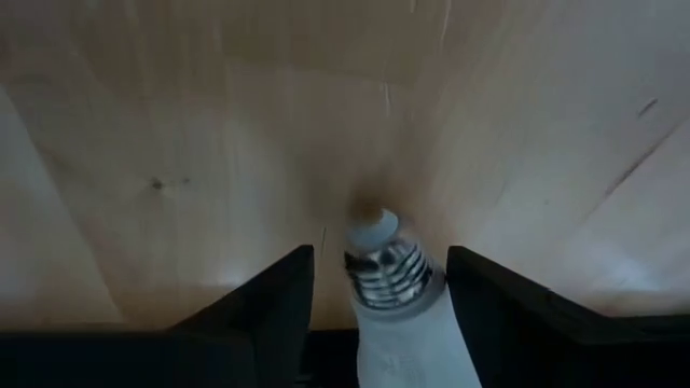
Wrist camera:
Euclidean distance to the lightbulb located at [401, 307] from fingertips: 1.6 cm
